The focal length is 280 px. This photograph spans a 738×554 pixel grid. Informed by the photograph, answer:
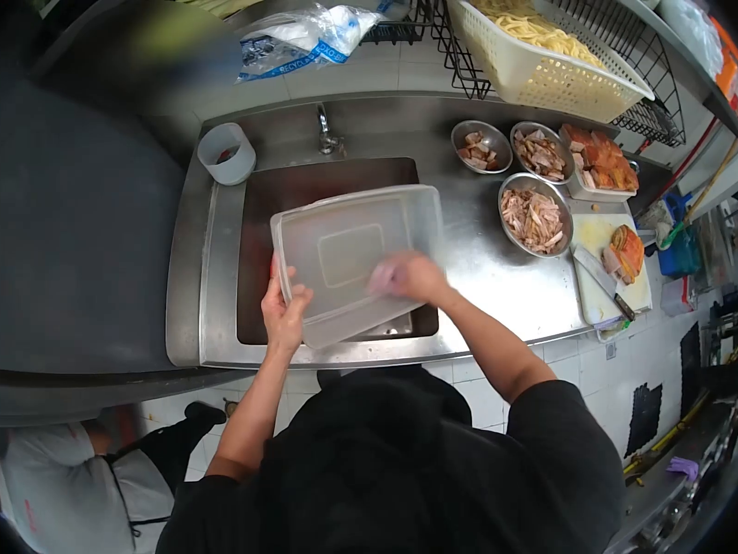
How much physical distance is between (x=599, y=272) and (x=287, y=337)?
879 millimetres

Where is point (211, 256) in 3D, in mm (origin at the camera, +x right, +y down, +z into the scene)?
(-449, -55, 721)

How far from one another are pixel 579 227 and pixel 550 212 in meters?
0.212

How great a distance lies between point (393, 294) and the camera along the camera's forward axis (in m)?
0.586

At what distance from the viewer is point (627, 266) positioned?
61.8cm

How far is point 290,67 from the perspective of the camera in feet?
0.859

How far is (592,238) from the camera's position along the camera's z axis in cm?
70.6

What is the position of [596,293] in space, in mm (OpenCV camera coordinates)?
(685, 57, 646)

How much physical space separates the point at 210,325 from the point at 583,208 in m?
1.221

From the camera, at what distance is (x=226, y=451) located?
34.2 cm

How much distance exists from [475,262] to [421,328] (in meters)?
0.349

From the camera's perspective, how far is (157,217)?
523 mm

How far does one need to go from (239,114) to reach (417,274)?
0.663 meters

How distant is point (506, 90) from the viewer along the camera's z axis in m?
0.271

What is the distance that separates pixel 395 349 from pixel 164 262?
1.918 ft

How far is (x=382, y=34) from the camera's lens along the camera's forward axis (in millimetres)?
303

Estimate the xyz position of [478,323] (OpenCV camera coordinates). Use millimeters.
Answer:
(193, 82, 470)

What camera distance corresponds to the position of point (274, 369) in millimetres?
420
